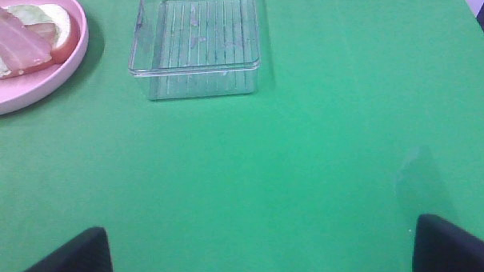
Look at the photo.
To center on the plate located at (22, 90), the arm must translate left.
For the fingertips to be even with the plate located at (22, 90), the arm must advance 33.4 cm.
